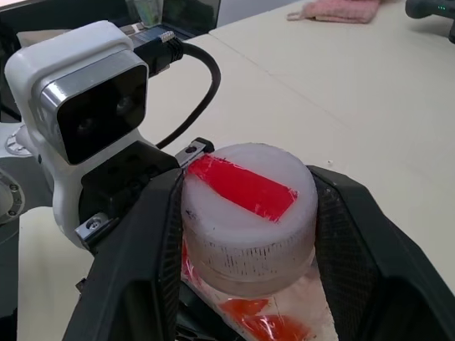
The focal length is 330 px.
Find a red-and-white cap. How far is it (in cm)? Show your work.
Position in the image: (247, 210)
Edge pixels: (249, 143), (249, 297)
Apparent size = 297 - 143 = 154 px
Physical size ≈ 4.2 cm
Depth = focal length × physical size / apparent size = 330 × 4.2 / 154 = 9.0 cm
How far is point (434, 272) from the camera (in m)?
0.061
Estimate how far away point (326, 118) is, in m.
0.414
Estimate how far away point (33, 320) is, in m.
0.268
